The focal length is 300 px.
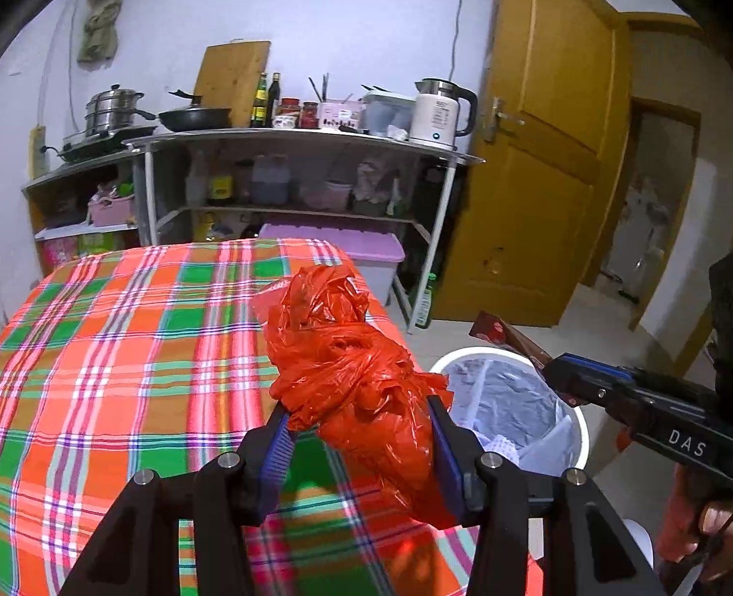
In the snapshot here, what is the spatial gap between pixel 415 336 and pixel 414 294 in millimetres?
173

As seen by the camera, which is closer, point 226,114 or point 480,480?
point 480,480

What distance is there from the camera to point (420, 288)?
1.111 metres

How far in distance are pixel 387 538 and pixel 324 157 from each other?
1346mm

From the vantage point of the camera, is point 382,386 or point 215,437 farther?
point 215,437

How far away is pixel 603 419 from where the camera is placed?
0.907 m

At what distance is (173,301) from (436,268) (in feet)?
3.514

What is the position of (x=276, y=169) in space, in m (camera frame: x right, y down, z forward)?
(-0.351, -0.515, 1.083)

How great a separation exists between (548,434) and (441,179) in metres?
1.160

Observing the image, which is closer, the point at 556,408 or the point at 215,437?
the point at 215,437

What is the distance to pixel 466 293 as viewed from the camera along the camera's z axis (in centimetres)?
126.6

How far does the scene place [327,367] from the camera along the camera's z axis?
9.9cm

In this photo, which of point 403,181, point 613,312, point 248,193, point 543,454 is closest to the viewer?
point 543,454

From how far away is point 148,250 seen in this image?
16.46 inches

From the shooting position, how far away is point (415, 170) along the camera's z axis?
1.250 meters

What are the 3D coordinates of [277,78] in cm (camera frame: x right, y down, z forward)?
(-36.1, -93.2, 97.4)

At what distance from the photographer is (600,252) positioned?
2.166 meters

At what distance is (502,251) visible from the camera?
118.1 cm

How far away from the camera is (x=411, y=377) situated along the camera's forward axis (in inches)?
4.52

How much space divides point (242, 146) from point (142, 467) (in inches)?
47.73

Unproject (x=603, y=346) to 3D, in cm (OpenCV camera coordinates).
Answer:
(146.9, 26.1, 141.8)

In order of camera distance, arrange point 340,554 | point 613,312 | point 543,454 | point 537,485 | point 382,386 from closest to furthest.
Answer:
point 537,485 → point 382,386 → point 340,554 → point 543,454 → point 613,312

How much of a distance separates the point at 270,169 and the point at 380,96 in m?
0.507
